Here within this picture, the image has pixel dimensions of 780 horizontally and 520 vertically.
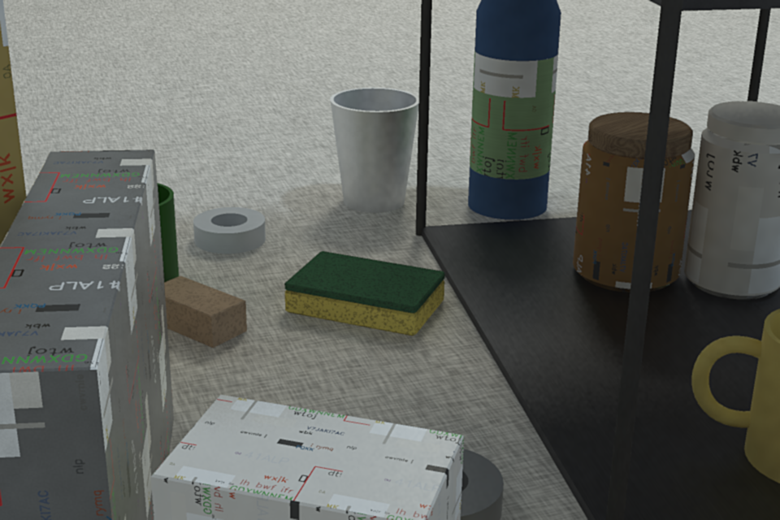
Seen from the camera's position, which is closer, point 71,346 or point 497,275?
point 71,346

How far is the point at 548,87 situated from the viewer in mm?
1038

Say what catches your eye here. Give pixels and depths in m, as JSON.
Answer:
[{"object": "jar", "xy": [621, 199], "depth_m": 0.883}, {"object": "sponge", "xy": [366, 292], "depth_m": 0.868}]

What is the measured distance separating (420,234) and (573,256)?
0.463 ft

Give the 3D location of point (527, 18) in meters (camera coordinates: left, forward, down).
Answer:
(-0.119, 1.003, -0.210)

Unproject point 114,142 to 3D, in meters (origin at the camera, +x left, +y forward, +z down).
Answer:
(0.303, 1.273, -0.129)

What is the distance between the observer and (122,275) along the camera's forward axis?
51.4 cm

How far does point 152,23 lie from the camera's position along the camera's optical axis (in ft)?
6.02

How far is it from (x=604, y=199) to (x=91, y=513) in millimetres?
537

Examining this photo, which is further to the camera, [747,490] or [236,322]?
[236,322]

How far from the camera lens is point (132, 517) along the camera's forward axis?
0.52 m

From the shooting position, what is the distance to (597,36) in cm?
178.7

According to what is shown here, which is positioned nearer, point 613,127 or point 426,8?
point 613,127

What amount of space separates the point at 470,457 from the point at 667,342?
23.0 centimetres

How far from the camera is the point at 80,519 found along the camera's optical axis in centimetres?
46.0

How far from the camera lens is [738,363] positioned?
0.81 m

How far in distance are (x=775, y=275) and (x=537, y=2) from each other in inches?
12.20

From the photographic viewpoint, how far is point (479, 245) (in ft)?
3.28
